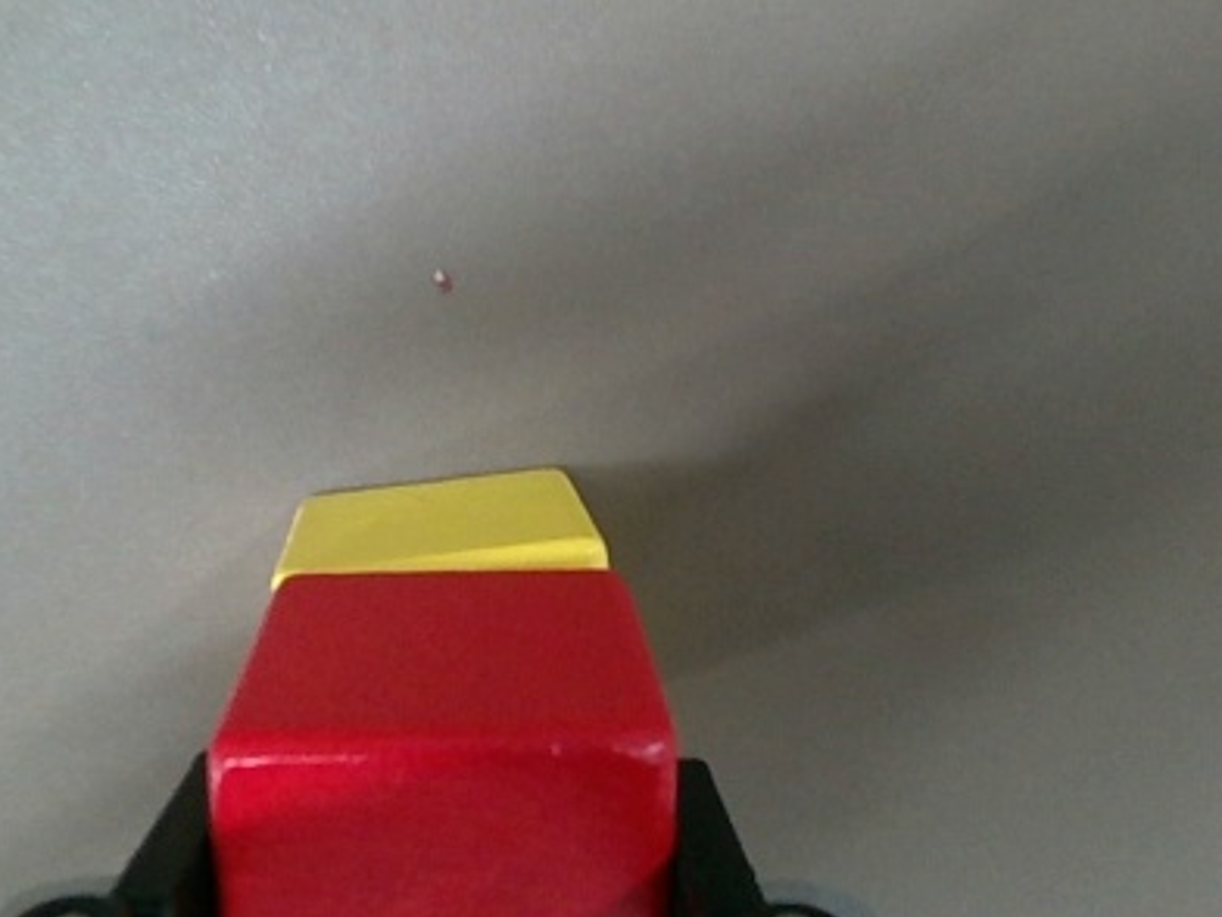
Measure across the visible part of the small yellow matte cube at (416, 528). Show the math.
Physical size ≈ 5.0 cm
Edges: (288, 537), (589, 518)
Apparent size = √((589 - 288)² + (537 - 518)²) = 302 px
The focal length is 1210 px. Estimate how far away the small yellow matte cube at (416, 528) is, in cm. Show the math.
Depth = focal length · physical size / apparent size = 1210 · 5.0 / 302 = 20.0 cm
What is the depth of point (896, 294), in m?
0.23
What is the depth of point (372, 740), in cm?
13.4
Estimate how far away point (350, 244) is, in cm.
21.8
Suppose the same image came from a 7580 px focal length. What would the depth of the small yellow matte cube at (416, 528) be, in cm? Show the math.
Depth = focal length · physical size / apparent size = 7580 · 5.0 / 302 = 125.5 cm
